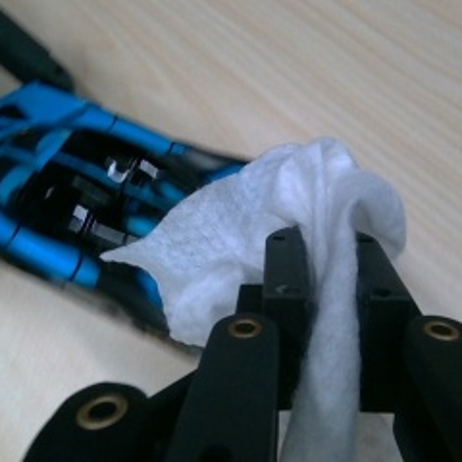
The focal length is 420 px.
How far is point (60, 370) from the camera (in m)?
0.137
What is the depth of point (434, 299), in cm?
15.2
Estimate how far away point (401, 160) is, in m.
0.181
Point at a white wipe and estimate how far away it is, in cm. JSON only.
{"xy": [303, 187], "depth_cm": 10.0}
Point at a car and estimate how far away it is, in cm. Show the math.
Position in the image: (54, 179)
Endpoints: (31, 270), (105, 111)
Span in pixels = √((105 − 31)² + (270 − 111)²) = 175 px
Physical span ≈ 6.4 cm
Distance from the camera = focal length × physical span ÷ span in pixels = 420 × 6.4 ÷ 175 = 15.4 cm
